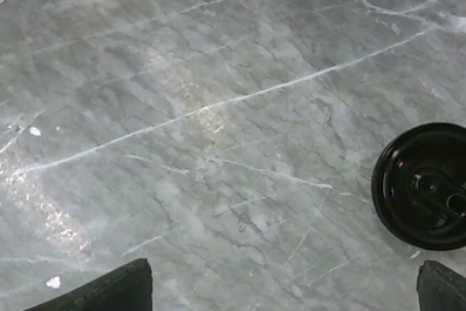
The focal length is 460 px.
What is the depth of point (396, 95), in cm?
35.7
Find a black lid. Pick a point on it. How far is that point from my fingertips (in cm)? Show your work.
Where the fingertips would meet: at (284, 272), depth ~ 14.9 cm
Black lid: at (437, 182), depth ~ 33.8 cm
Ahead = object depth - fingertip depth = 33.8 - 14.9 = 18.9 cm
Right of the fingertips ~ 10.5 cm
Down from the fingertips ~ -4.2 cm
Straight-line distance = sqrt(ahead**2 + right**2 + down**2) = sqrt(18.9**2 + 10.5**2 + (-4.2)**2) = 22.0 cm
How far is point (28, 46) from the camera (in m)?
0.32
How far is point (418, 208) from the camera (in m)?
0.34
